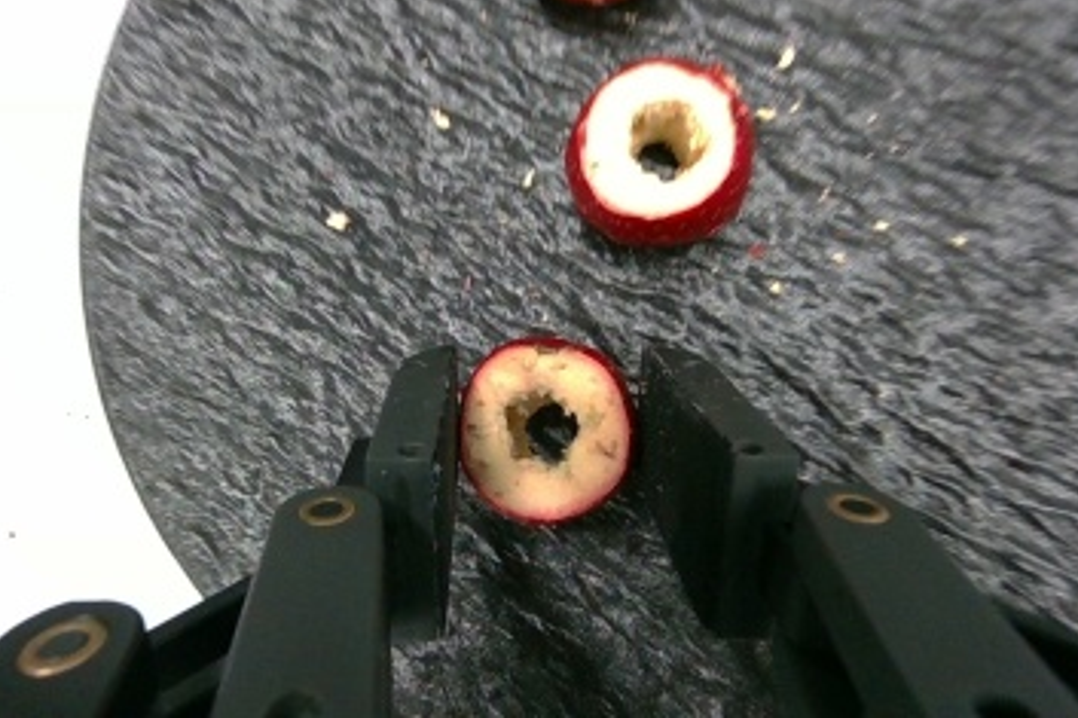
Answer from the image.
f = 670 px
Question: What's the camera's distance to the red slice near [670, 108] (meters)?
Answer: It's 0.106 meters away.

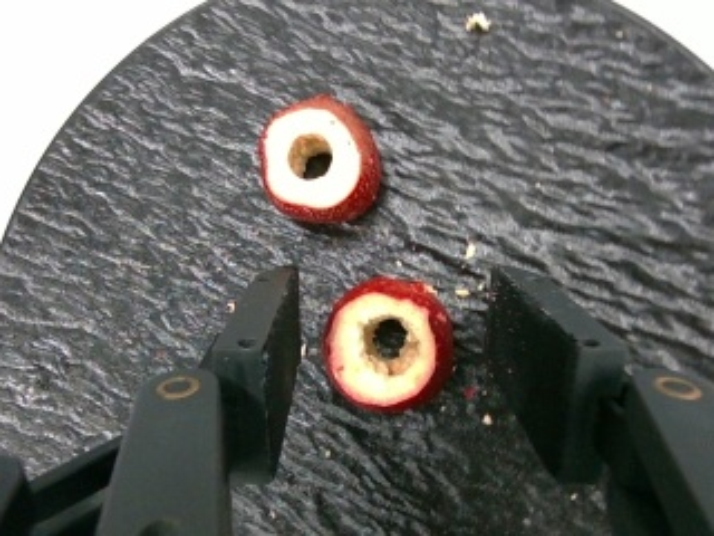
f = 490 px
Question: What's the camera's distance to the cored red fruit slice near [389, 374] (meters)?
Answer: It's 0.107 meters away.

